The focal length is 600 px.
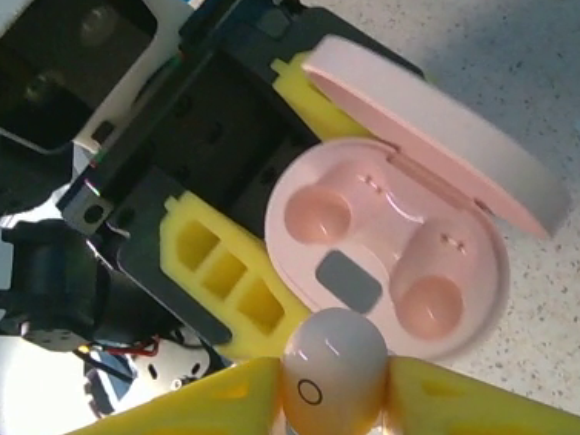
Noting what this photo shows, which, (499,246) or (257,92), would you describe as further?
(257,92)

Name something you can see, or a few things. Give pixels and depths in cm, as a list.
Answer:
- single pink earbud [331,380]: 8.6 cm
- open charging case [388,249]: 13.0 cm

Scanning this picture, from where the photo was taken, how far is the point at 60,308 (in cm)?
44.5

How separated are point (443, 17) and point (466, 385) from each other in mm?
419

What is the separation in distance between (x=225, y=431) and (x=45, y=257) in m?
0.41

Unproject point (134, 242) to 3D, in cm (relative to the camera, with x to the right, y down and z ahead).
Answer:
(-3.9, 0.6, 15.5)

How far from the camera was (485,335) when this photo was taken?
0.12 metres

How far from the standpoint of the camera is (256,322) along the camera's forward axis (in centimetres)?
14.4

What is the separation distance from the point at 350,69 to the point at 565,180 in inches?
11.76

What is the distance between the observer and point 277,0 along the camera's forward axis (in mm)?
180

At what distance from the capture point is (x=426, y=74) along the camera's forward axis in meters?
0.44

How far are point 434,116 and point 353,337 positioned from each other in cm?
3.8

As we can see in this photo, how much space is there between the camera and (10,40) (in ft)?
0.36

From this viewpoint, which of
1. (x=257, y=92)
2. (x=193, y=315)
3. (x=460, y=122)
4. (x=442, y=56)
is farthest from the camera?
(x=442, y=56)

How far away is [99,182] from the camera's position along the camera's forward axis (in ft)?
0.54

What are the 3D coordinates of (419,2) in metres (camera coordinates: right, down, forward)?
(0.104, -0.173, 0.466)

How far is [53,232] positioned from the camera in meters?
0.46

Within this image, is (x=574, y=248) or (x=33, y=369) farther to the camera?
(x=33, y=369)
